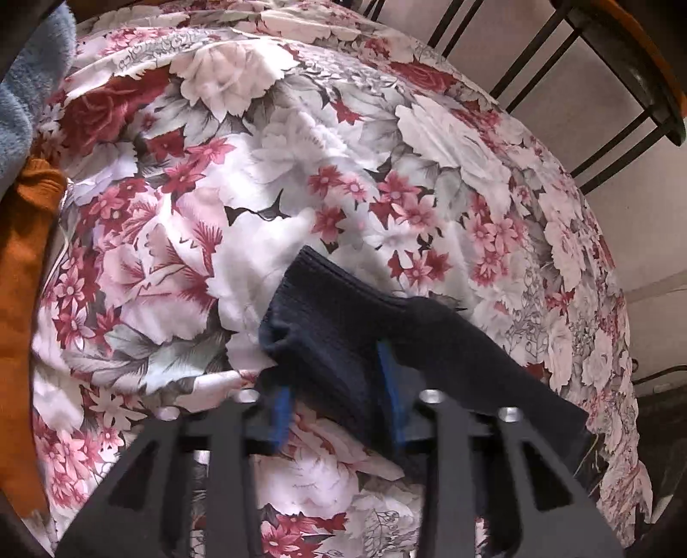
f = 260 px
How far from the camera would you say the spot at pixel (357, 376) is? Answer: Approx. 10.6 centimeters.
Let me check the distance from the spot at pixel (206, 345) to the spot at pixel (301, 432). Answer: Approx. 5.3 centimeters.
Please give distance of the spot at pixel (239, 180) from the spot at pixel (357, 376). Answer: Approx. 10.0 centimeters.
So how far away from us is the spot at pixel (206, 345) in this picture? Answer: Approx. 9.5 centimeters.
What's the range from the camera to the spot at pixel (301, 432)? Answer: Approx. 9.8 centimeters.
